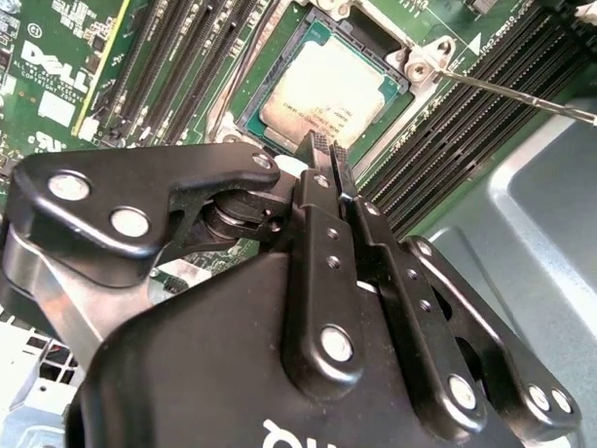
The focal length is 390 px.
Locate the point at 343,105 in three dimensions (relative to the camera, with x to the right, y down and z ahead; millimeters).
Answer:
(19, -51, 166)

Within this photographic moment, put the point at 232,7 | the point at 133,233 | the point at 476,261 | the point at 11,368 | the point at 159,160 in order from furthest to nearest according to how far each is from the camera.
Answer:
the point at 11,368 → the point at 476,261 → the point at 232,7 → the point at 159,160 → the point at 133,233

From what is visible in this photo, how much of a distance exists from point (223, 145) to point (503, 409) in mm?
99

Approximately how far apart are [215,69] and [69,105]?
0.228 ft

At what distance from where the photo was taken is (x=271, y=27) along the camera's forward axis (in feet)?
0.502

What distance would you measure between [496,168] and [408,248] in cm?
10.1

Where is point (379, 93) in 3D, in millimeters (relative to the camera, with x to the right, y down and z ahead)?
(34, -56, 164)

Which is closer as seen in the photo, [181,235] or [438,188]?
[181,235]

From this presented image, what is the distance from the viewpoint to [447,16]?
0.504 feet

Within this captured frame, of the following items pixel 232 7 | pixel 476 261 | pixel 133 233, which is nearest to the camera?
pixel 133 233

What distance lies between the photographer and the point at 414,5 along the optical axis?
15.1 cm

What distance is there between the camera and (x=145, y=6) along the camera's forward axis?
0.140m

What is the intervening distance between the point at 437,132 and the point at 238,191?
0.114m

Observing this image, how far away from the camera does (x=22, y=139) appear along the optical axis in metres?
0.179

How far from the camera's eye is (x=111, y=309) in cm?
6.9

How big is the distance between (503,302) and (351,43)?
0.403ft

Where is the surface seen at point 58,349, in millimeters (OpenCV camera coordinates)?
(-149, 78, 236)

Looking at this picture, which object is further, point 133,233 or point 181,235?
point 181,235

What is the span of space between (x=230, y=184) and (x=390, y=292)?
0.050 meters

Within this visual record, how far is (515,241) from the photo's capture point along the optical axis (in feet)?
0.554

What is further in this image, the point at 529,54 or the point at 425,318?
the point at 529,54

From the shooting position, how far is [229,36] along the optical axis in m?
0.154

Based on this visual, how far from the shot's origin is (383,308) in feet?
0.311
